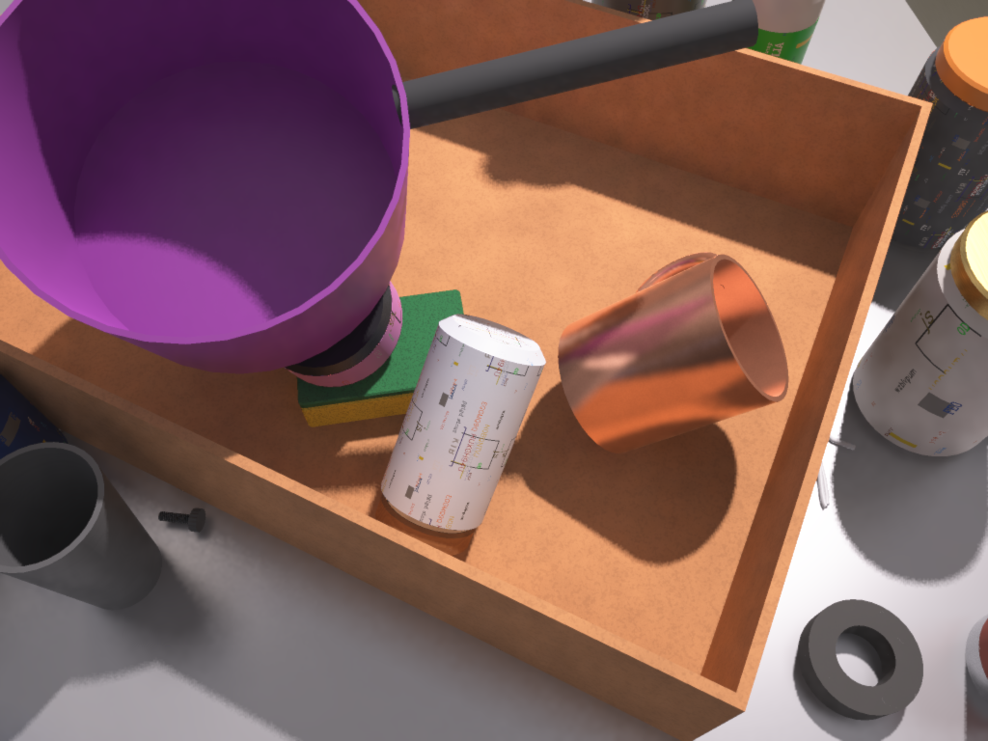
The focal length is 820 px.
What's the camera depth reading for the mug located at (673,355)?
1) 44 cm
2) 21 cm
1
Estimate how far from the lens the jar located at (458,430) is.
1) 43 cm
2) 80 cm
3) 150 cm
1
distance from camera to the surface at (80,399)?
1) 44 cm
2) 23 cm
1
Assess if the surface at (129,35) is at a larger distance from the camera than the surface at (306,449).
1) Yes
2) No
2
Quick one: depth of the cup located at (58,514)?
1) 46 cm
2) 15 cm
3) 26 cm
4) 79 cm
1
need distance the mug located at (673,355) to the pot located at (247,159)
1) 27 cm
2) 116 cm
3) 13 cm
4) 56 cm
1
